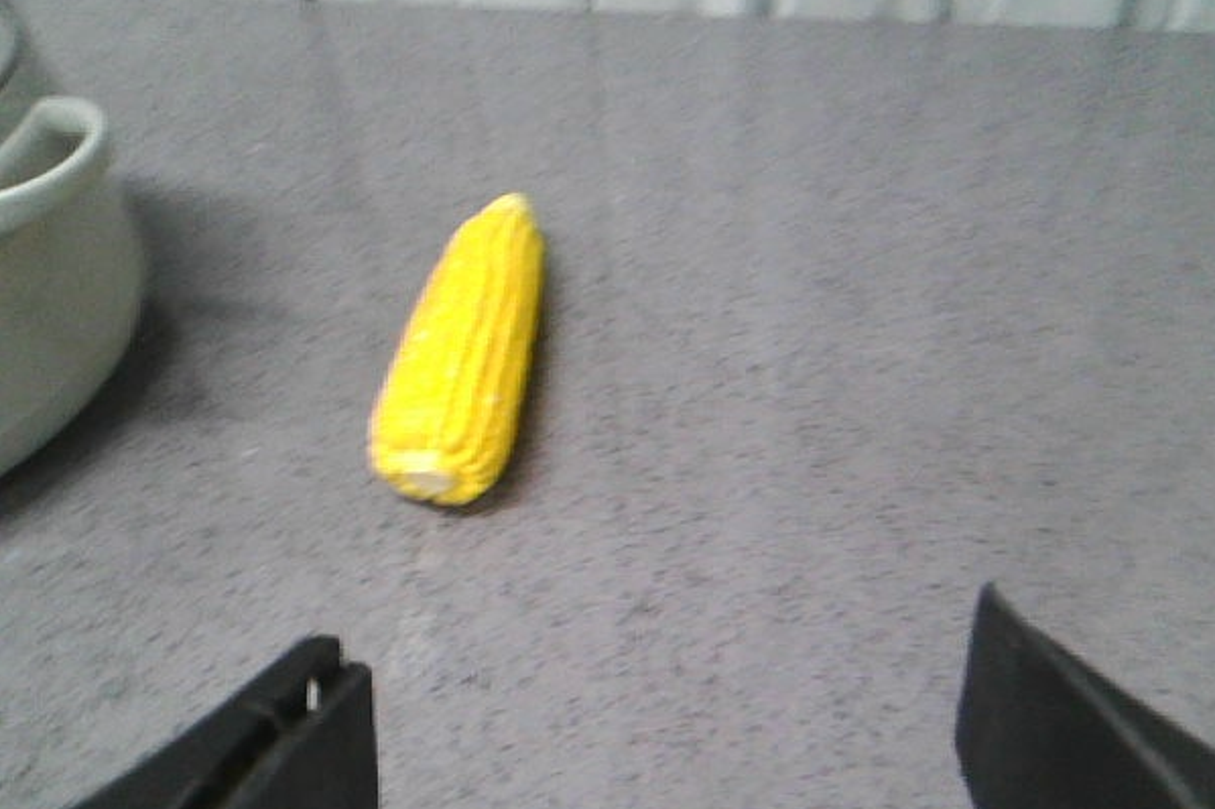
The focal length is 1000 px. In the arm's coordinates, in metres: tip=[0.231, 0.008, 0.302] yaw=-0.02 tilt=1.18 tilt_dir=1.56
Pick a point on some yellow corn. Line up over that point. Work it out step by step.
Yellow corn: pixel (441, 427)
Where the gripper would land: below the picture
Gap right in the picture: about -0.080 m
Gap up in the picture: about 0.196 m
Picture right, in the arm's axes = (cos(yaw), sin(yaw)) = (cos(-0.02), sin(-0.02)) = (1.000, -0.020)
Picture up, in the arm's axes = (-sin(yaw), cos(yaw)) = (0.020, 1.000)
Move = gap right * picture right + gap up * picture up = -0.080 * (1.000, -0.020) + 0.196 * (0.020, 1.000) = (-0.076, 0.198) m
Target = tip + move = (0.231, 0.008) + (-0.076, 0.198) = (0.155, 0.206) m
Length of the move = sqrt((-0.076)^2 + 0.198^2) = 0.212 m
Already lined up (within 0.02 m)? 0.212 >= 0.02, so no
